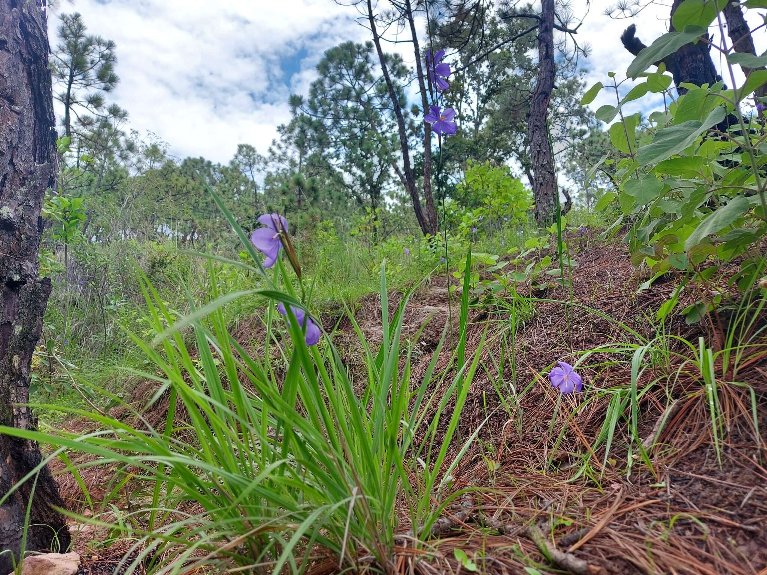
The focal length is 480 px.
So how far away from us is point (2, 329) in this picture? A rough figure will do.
Approximately 26in.
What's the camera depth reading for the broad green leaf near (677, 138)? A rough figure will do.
23in.
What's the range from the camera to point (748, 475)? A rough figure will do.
Depth: 19in.
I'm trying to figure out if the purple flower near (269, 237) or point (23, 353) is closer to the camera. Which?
The purple flower near (269, 237) is nearer.
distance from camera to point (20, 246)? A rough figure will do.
Approximately 28in.
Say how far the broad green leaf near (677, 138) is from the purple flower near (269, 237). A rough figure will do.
About 20in apart.
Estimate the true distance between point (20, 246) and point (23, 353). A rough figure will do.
The distance is about 6in.
